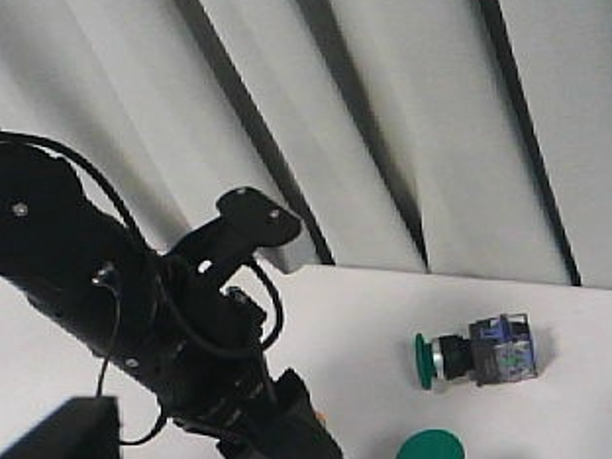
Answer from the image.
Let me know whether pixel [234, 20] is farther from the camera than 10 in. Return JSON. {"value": true}
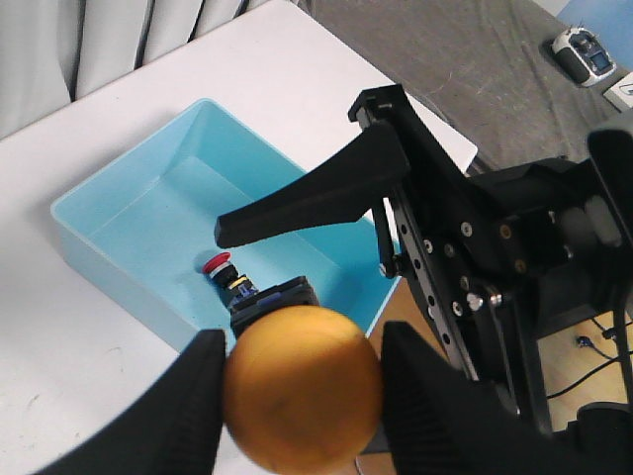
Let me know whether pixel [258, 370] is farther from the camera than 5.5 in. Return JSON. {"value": false}
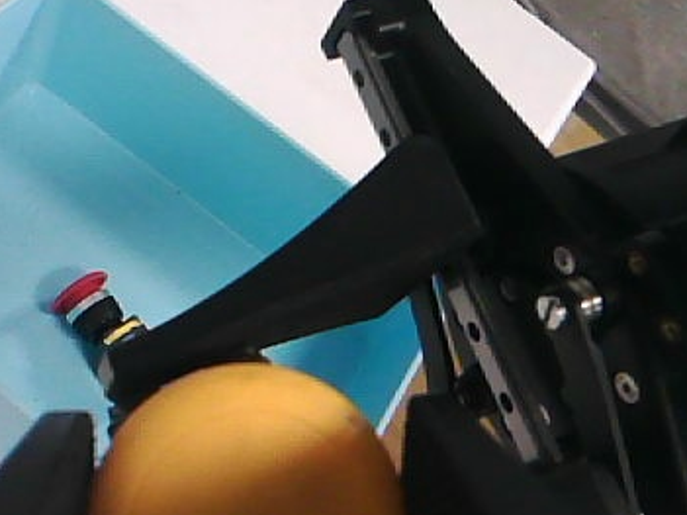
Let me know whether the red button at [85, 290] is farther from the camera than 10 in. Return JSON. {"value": true}
